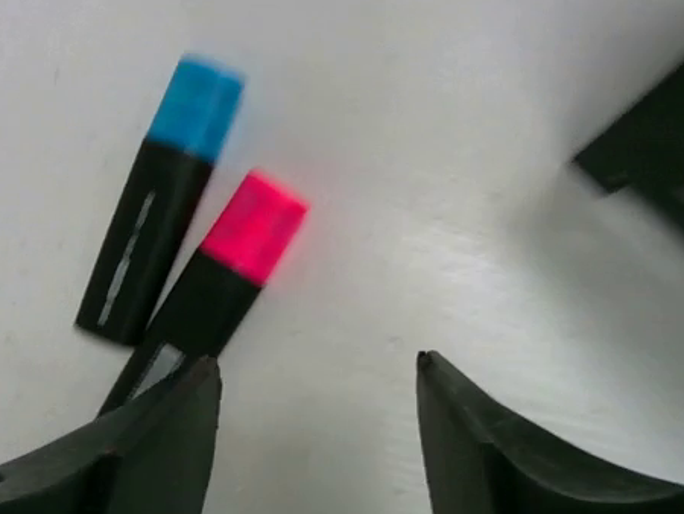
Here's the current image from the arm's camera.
| Euclidean distance to the blue cap at pixel <192, 120> from fingertips | 111 millimeters |
| the pink cap at pixel <250, 237> sideways correction | left: 25 millimeters |
| estimated depth of the pink cap at pixel <250, 237> | 208 millimeters |
